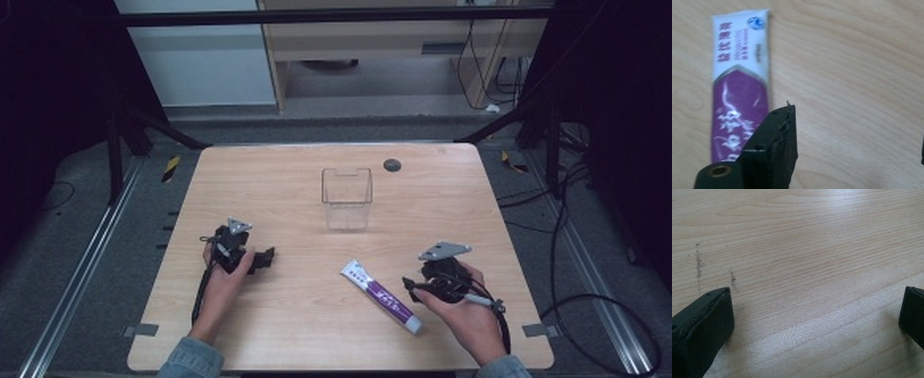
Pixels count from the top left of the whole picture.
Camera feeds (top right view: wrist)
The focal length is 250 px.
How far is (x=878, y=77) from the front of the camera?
0.594 ft

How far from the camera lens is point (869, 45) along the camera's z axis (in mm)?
194

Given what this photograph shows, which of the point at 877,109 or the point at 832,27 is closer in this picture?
the point at 877,109

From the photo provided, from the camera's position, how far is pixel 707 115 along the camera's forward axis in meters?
0.185

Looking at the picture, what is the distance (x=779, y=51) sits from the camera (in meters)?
0.201

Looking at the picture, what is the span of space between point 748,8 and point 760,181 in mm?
184

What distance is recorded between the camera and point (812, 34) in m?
0.205

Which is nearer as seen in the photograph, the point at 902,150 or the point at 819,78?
the point at 902,150

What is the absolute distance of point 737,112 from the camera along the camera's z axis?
159 millimetres

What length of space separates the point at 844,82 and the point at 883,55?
0.039 metres

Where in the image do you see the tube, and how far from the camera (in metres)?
[739, 73], 0.173 metres

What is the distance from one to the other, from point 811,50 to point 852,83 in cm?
4.2

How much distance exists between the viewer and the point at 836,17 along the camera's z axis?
8.27 inches

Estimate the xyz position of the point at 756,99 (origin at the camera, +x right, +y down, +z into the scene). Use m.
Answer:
(-0.026, 0.003, 0.166)

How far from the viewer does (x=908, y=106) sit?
0.551ft

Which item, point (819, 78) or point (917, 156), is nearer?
point (917, 156)

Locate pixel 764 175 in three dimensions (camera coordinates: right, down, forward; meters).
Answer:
(-0.009, 0.023, 0.071)

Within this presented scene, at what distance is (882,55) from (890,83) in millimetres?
25
